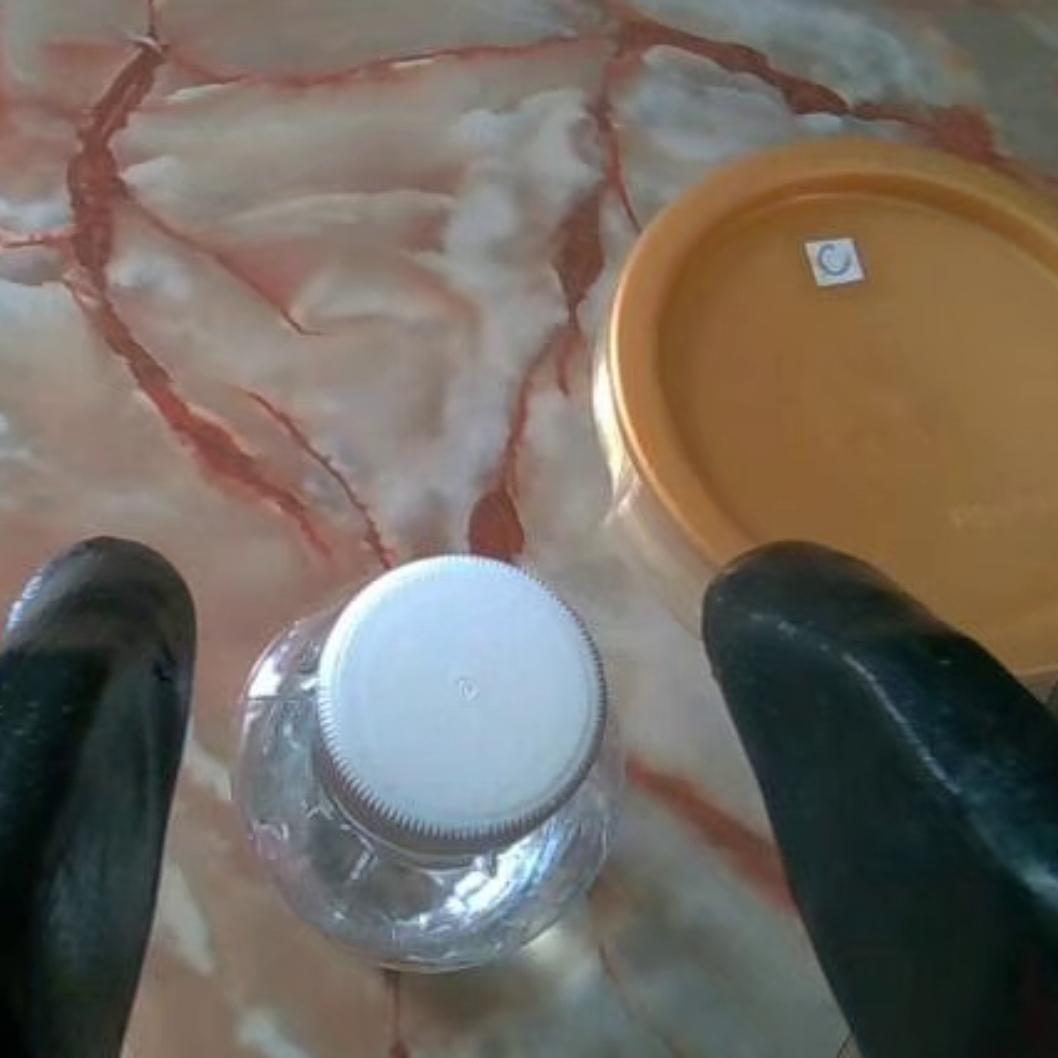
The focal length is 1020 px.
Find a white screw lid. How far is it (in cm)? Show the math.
Location: (460, 676)
Endpoints: (460, 557), (460, 853)
Size in the image = 853 - 557 = 296 px
Actual size ~ 2.9 cm
Depth = focal length * actual size / size in the image = 1020 * 2.9 / 296 = 10.0 cm
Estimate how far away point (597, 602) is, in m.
0.25
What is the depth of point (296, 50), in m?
0.32
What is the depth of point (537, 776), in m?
0.10
